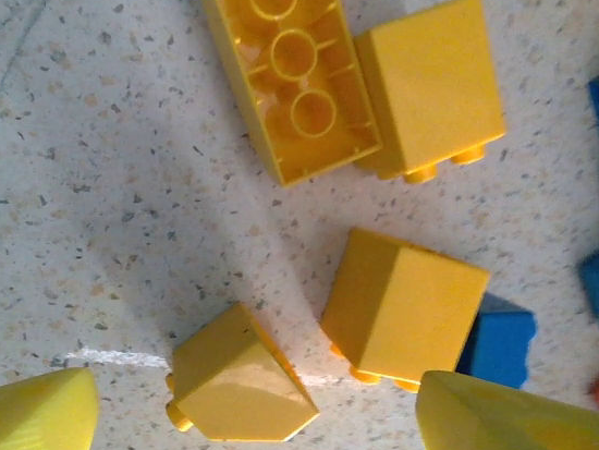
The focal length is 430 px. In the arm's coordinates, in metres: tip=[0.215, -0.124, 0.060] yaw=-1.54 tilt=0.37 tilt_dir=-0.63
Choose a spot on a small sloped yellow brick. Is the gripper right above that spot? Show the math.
Small sloped yellow brick: at (240, 380)
Going straight down, the gripper lands at: (235, 343)
Offset right in the image ≈ 0.001 m
Offset up in the image ≈ -0.009 m
Image right, in the arm's axes = (cos(yaw), sin(yaw)) = (cos(-1.54), sin(-1.54)) = (0.031, -1.000)
Image up, in the arm's axes = (-sin(yaw), cos(yaw)) = (1.000, 0.031)
Move = offset right * image right + offset up * image up = 0.001 * (0.031, -1.000) + (-0.009) * (1.000, 0.031) = (-0.009, -0.001) m
Goal = tip + move = (0.215, -0.124) + (-0.009, -0.001) = (0.206, -0.125) m
Length of the move = sqrt((-0.009)^2 + (-0.001)^2) = 0.009 m
Lined up (within 0.02 m)? 0.009 < 0.02, so yes
